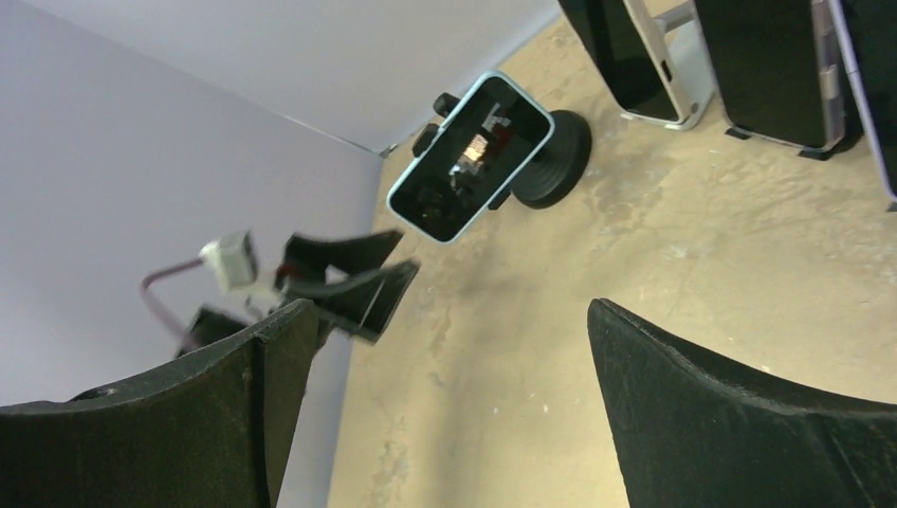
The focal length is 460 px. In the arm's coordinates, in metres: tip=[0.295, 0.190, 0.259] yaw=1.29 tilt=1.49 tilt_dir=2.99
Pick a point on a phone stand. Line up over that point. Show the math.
Phone stand: at (543, 182)
Going straight down, the gripper lands at: (793, 405)
Gap right in the image ~ -0.147 m
Gap up in the image ~ 0.255 m
Image right, in the arm's axes = (cos(yaw), sin(yaw)) = (cos(1.29), sin(1.29)) = (0.277, 0.961)
Image up, in the arm's axes = (-sin(yaw), cos(yaw)) = (-0.961, 0.277)
Move = gap right * image right + gap up * image up = -0.147 * (0.277, 0.961) + 0.255 * (-0.961, 0.277) = (-0.286, -0.071) m
New position = tip + move = (0.295, 0.190) + (-0.286, -0.071) = (0.009, 0.119) m
Length of the move = sqrt((-0.286)**2 + (-0.071)**2) = 0.295 m
Lined up to begin with (within 0.02 m)? 0.295 >= 0.02, so no
